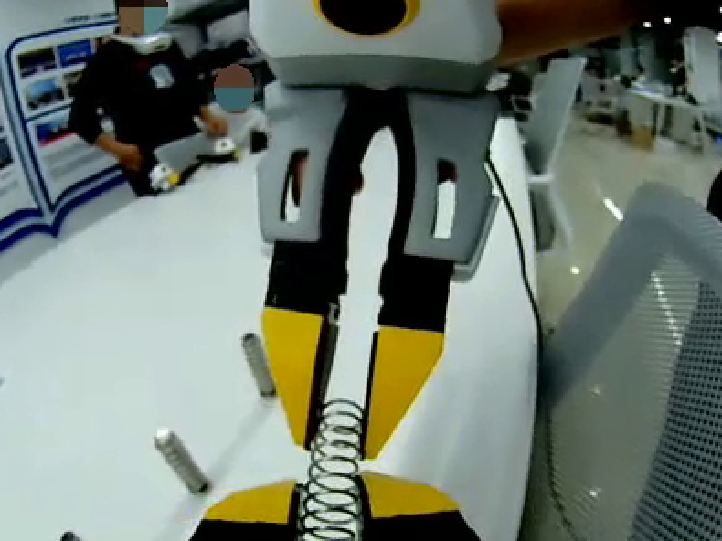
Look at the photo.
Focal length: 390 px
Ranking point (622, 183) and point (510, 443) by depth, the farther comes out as point (622, 183).
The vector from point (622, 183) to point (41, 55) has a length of 164 inches.
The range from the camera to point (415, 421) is 10 inches.
